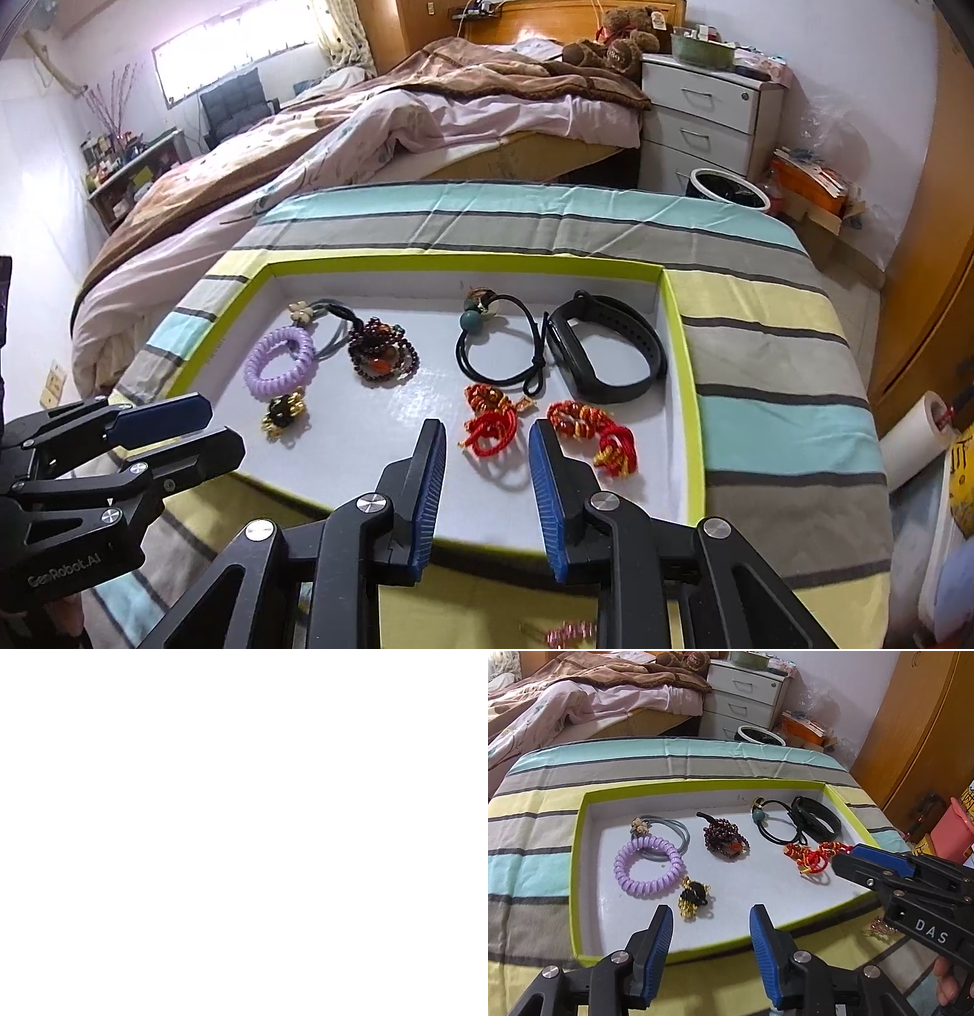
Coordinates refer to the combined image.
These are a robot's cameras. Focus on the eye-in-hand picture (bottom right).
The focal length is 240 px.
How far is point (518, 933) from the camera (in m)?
0.126
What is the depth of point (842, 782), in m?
0.365
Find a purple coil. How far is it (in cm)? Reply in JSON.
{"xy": [648, 867], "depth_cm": 18.9}
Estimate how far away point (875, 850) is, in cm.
16.7
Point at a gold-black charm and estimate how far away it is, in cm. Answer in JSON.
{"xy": [693, 897], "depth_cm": 16.4}
